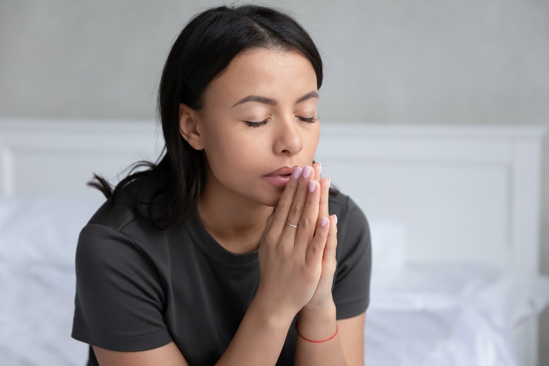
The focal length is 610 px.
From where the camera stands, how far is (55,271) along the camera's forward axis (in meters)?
1.90

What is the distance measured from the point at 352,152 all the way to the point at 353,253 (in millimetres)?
1098

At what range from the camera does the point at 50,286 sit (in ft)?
5.98

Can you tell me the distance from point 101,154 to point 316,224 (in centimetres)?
170

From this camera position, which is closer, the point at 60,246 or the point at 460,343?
the point at 460,343

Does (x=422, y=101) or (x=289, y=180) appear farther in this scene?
(x=422, y=101)

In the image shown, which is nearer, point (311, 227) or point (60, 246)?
point (311, 227)

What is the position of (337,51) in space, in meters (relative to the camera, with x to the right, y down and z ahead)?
(0.24, -0.51, 2.35)

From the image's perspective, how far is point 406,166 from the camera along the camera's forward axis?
224 centimetres

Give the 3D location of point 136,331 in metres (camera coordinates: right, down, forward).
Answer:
(-0.23, 0.25, 1.01)

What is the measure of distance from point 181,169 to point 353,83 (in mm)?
1386

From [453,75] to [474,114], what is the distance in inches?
6.6

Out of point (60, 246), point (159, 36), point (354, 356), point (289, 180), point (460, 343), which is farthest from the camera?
point (159, 36)

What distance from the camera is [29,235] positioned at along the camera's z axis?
6.77ft

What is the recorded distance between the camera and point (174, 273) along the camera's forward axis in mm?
1082

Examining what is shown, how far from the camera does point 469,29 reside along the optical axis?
7.29ft

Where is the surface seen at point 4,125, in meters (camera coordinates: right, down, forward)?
(-1.15, -0.24, 2.58)

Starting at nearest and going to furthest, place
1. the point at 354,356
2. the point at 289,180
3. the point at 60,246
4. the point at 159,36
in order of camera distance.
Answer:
the point at 289,180 → the point at 354,356 → the point at 60,246 → the point at 159,36

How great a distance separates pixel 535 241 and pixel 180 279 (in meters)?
1.54

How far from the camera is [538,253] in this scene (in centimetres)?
220

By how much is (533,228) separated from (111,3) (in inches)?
74.7

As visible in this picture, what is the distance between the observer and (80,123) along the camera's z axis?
2.48 metres

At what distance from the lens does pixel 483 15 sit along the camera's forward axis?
86.7 inches
